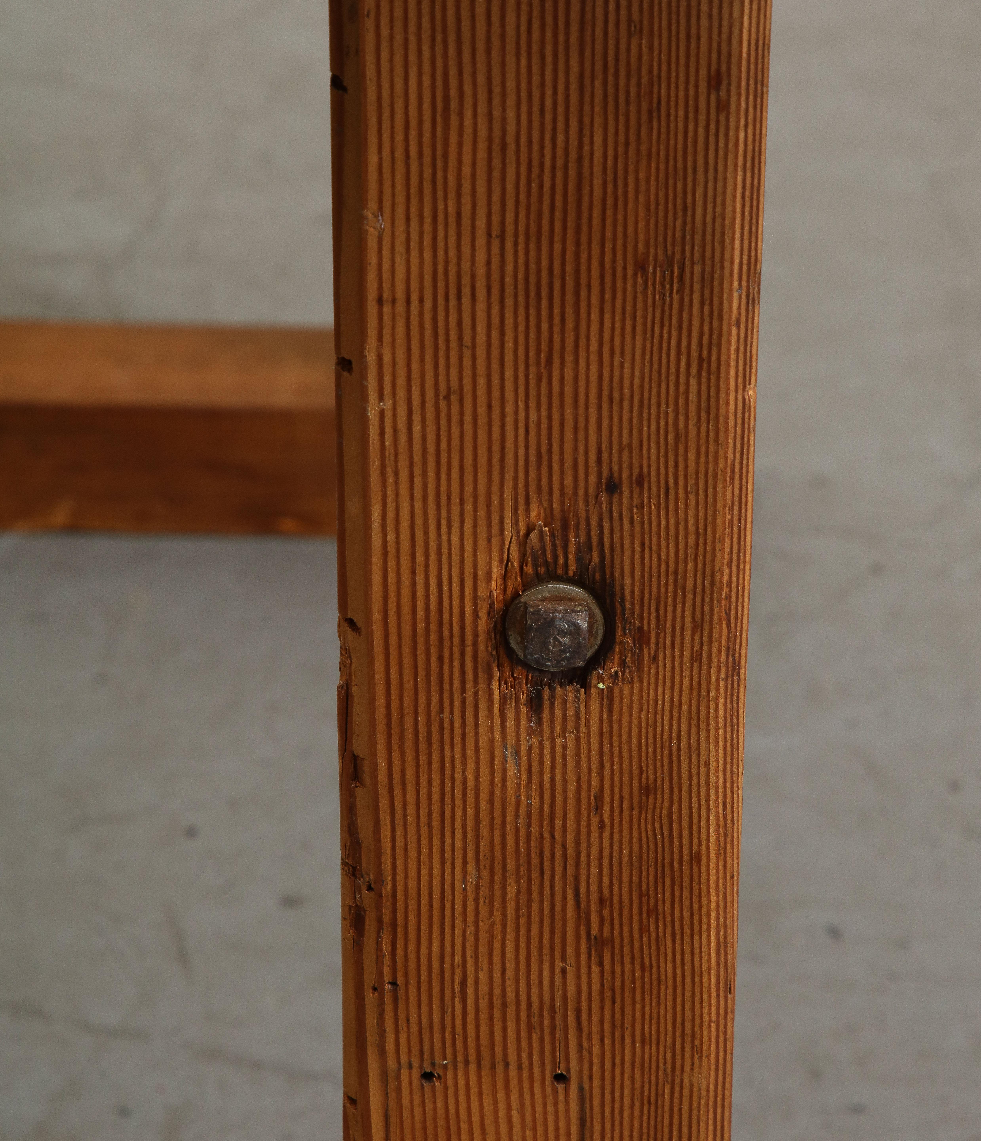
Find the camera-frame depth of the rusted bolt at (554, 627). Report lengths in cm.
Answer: roughly 35.8 cm
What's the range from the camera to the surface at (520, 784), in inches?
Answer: roughly 14.7 in
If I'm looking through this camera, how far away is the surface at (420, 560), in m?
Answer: roughly 0.363 m
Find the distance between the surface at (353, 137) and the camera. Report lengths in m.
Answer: roughly 0.351 m
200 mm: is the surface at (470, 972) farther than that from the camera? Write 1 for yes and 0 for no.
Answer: 1
